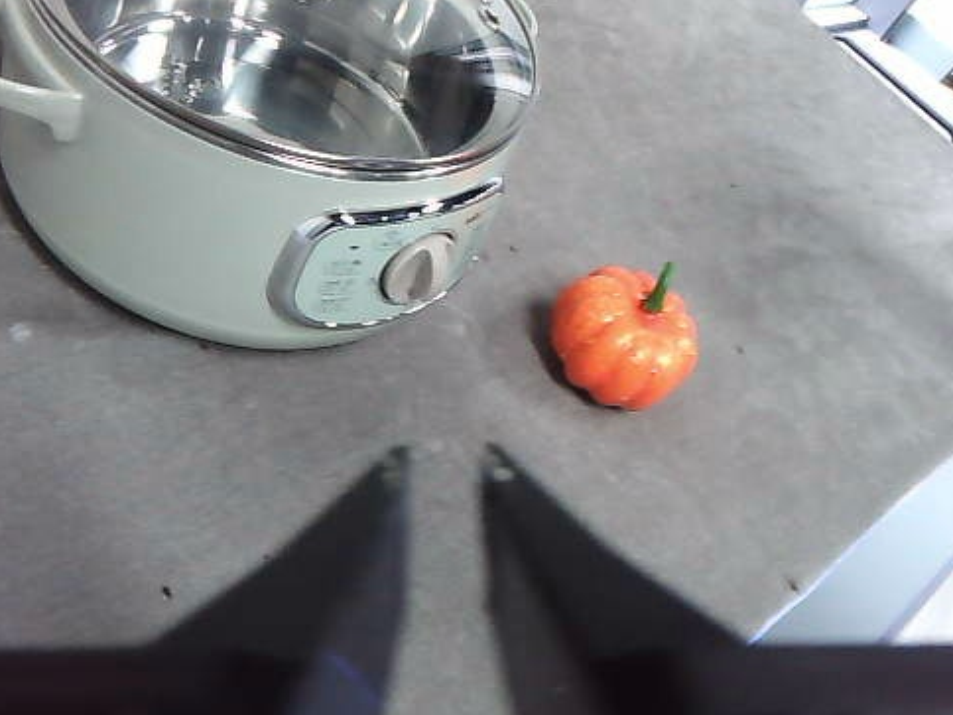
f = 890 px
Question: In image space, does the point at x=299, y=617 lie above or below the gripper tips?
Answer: below

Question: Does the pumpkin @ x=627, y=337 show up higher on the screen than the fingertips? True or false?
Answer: true

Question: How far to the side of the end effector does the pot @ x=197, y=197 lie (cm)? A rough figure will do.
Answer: 10cm left

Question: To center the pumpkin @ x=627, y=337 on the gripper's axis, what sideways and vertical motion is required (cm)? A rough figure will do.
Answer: 10cm right; 12cm down

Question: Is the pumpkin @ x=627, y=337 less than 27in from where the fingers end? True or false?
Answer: true

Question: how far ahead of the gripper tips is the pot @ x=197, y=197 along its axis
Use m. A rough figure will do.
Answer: 0.23m

